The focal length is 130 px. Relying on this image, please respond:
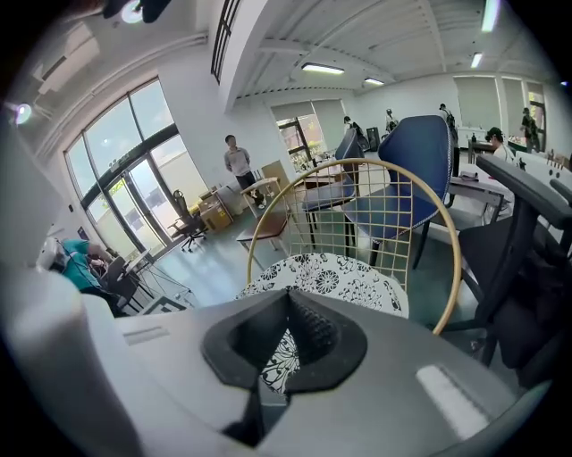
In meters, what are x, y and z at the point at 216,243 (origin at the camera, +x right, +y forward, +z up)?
(-1.207, 2.071, -0.283)

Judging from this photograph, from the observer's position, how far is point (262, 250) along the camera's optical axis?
4.636 feet

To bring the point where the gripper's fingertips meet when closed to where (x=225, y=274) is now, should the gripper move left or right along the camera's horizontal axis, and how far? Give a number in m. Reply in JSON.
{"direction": "left", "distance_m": 0.698}

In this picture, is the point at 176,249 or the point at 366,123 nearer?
the point at 176,249

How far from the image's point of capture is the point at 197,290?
49.98 inches

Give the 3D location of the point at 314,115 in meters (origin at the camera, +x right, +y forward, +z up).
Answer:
(0.783, 3.591, 3.555)

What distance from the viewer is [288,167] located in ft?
11.673

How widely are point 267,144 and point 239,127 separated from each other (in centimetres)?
81.3

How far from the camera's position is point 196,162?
2.503 m

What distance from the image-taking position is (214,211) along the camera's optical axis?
2377mm

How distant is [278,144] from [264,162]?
671 mm

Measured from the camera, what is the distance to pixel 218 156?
266.5 cm

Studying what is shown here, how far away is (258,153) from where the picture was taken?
3.068m

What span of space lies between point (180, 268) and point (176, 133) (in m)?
2.996

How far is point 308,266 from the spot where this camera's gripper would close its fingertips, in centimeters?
31.5

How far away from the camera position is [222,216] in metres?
2.462

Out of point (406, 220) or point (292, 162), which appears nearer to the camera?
point (406, 220)

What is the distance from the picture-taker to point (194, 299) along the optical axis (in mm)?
1164

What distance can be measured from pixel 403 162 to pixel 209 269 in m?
2.099

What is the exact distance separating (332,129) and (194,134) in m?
4.163

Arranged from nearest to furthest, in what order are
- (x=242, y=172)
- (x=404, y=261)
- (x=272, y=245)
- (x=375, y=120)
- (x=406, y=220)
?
1. (x=406, y=220)
2. (x=404, y=261)
3. (x=272, y=245)
4. (x=242, y=172)
5. (x=375, y=120)

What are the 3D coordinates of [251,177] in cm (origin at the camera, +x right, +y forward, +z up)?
(-70.9, 238.6, 91.5)

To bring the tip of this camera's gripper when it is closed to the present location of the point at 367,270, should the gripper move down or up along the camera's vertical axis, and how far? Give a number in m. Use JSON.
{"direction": "down", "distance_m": 0.059}

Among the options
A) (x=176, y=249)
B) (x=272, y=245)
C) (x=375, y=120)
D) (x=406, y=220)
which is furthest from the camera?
(x=375, y=120)

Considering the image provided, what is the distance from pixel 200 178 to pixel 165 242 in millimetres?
1897

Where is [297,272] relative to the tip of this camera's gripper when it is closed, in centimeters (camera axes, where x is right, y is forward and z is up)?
(3.0, 29.2, -8.9)

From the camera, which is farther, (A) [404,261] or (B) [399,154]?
(A) [404,261]
